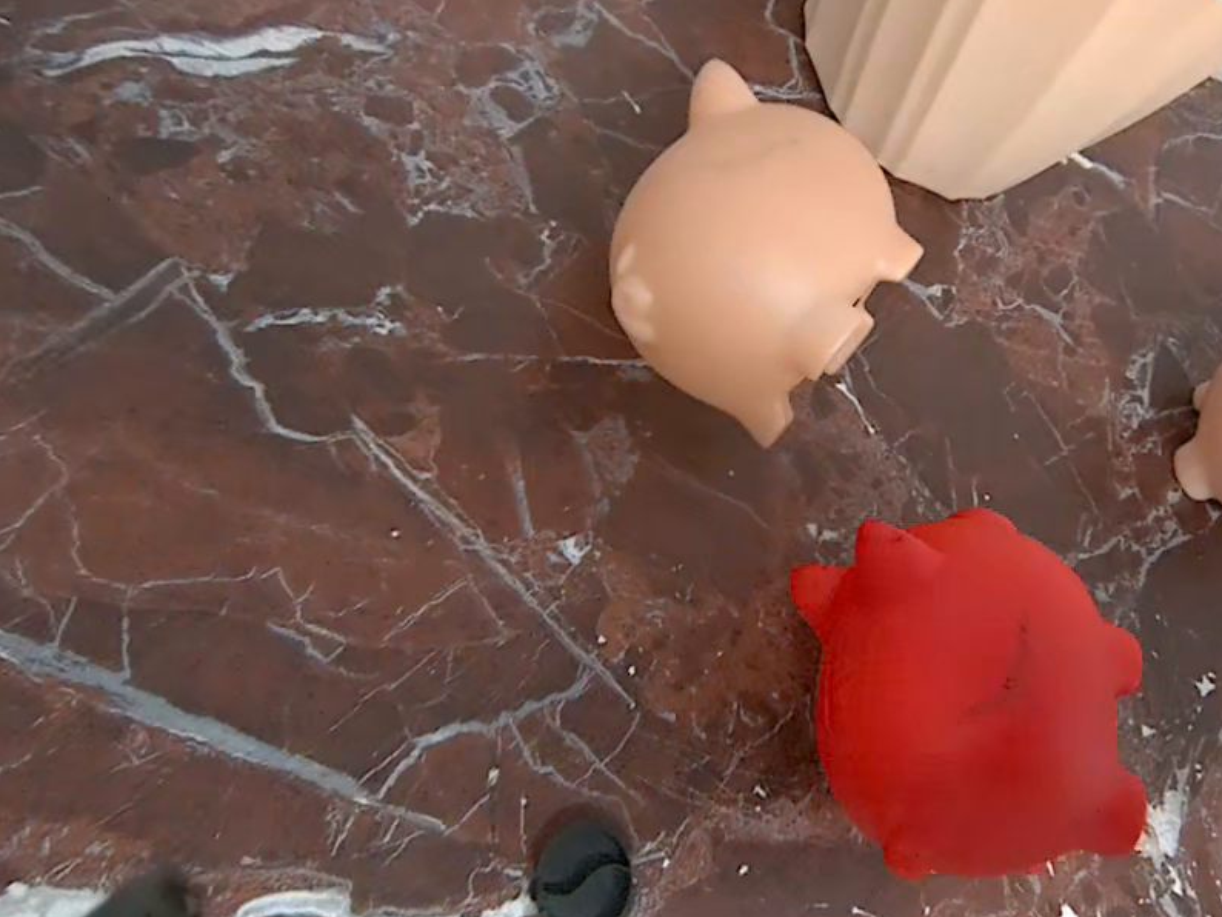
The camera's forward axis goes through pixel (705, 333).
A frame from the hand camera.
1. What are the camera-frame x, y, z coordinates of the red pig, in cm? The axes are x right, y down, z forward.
(8.6, 10.8, 33.2)
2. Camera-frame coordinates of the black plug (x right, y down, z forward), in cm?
(-4.1, 16.6, 34.5)
